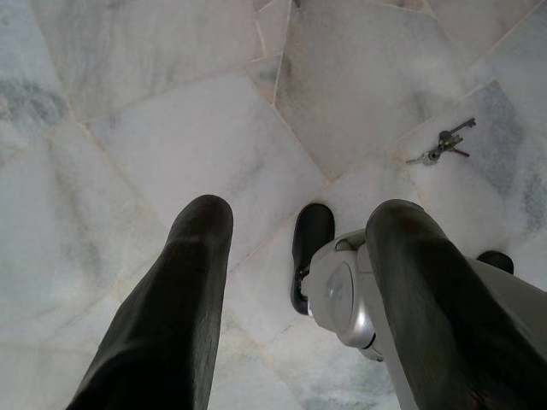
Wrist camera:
### the spot at pixel column 356, row 323 further from lens than the spot at pixel column 46, row 73
Reply YES or NO.
NO

### I need to know if the spot at pixel column 528, row 179 is closer than 2000 mm to the camera. Reply YES or NO.
YES

### Depth to the spot at pixel column 340, row 195, please. Use millimetres.
635 mm

### What's the camera's distance to the spot at pixel column 455, row 216? Use millimetres.
634 mm

### Looking at this photo, what's the depth of the spot at pixel column 454, row 79? Use millimetres.
620 mm

### How far is the spot at pixel column 528, row 179 away from the spot at pixel column 340, row 195? Use millimetres.
343 mm

### For the log: distance between the spot at pixel column 356, row 323 and the spot at pixel column 300, row 149? Use millimetres.
419 mm

